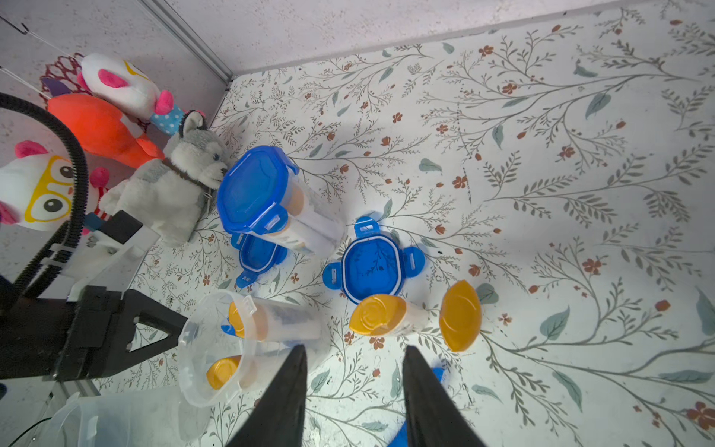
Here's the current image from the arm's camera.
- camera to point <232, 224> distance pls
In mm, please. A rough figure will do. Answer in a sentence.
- The range from the camera to point <232, 224> is 236 mm.
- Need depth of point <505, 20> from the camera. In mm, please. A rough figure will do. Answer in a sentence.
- From the lens, point <505, 20> is about 378 mm away.
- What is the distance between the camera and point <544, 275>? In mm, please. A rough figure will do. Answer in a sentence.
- The camera is separated from point <544, 275> by 240 mm.
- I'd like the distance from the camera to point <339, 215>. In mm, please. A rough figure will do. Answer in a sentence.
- In camera coordinates, point <339, 215> has a depth of 369 mm.
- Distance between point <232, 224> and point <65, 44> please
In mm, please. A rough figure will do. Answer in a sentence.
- The distance separating point <232, 224> and point <65, 44> is roughly 588 mm.
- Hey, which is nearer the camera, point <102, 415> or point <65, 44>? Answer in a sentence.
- In this photo, of point <102, 415> and point <65, 44>, the one closer to the camera is point <102, 415>.
